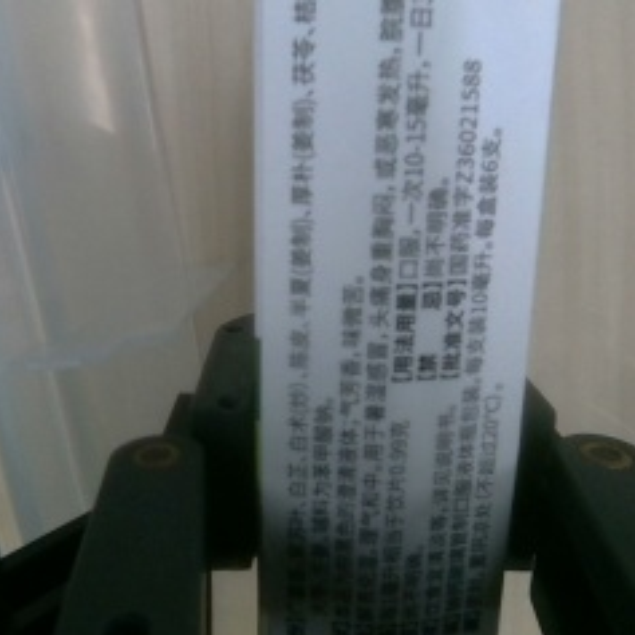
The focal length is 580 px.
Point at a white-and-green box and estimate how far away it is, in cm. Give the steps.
Location: (400, 269)
Opposite edges: (255, 321), (529, 321)
Size in pixels = 529 − 255 = 274 px
Real size ≈ 3.1 cm
Depth = focal length × real size ÷ size in pixels = 580 × 3.1 ÷ 274 = 6.6 cm
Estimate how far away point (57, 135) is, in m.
0.167
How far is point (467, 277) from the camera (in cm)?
6.3
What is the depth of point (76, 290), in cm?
17.8
